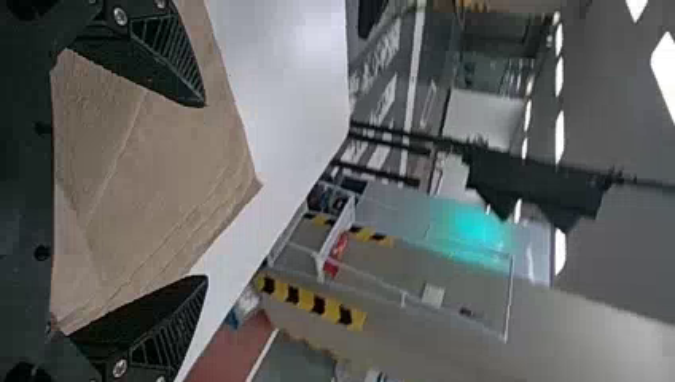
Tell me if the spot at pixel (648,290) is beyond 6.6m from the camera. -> no
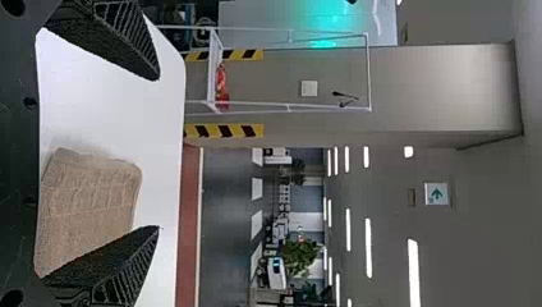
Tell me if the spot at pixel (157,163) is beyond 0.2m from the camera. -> yes
